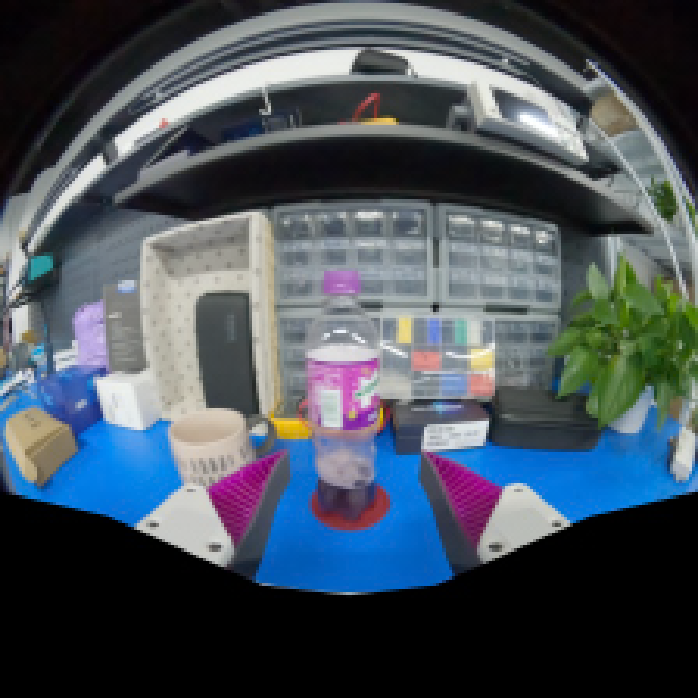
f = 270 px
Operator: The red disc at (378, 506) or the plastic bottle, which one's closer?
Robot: The plastic bottle.
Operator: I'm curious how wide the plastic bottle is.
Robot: Approx. 5.1 centimetres.
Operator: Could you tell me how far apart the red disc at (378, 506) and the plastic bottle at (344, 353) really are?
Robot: Approx. 18.1 centimetres.
